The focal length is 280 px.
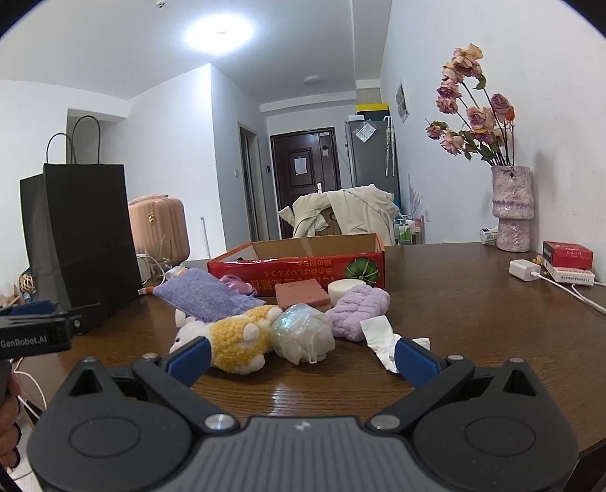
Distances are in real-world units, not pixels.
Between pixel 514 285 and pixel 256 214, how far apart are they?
4.07m

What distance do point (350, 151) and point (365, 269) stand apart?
2934 mm

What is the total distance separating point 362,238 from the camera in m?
0.66

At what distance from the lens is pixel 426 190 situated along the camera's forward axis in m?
1.86

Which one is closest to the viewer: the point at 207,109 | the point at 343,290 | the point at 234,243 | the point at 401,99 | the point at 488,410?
the point at 488,410

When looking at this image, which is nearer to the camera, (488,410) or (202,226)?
(488,410)

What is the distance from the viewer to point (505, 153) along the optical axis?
1.953 ft

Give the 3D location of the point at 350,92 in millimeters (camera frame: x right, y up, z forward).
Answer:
(757, 3008, 3931)

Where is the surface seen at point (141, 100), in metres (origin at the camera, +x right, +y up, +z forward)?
(-2.115, 2.244, 2.681)

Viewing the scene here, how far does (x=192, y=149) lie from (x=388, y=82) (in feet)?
7.61

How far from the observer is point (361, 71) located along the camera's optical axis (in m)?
2.89

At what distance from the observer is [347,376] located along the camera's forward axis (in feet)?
0.84

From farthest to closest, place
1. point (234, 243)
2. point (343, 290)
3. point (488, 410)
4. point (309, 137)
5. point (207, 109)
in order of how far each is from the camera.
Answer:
point (309, 137), point (234, 243), point (207, 109), point (343, 290), point (488, 410)

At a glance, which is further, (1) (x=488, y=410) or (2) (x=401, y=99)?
(2) (x=401, y=99)

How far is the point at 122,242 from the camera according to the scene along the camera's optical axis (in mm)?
544

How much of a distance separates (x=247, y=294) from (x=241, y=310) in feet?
0.22

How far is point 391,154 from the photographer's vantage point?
2.88m

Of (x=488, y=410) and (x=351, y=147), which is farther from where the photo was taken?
(x=351, y=147)

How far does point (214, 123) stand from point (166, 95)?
0.85m

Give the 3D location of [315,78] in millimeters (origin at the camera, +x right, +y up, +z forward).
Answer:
(151, 2817, 3371)

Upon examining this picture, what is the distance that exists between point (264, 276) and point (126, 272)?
1.125 feet

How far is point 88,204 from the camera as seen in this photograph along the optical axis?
43.1 centimetres

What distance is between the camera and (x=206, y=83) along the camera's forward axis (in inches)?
99.87
